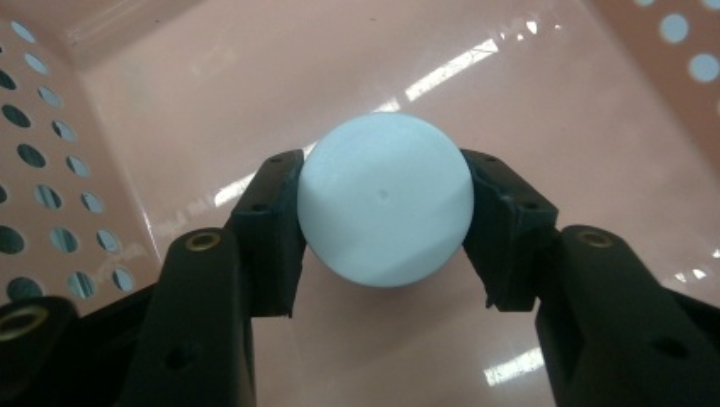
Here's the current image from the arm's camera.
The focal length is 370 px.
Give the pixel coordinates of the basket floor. (542, 102)
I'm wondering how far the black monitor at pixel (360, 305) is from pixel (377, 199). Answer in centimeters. No black monitor in this image
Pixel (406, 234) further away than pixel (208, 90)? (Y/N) N
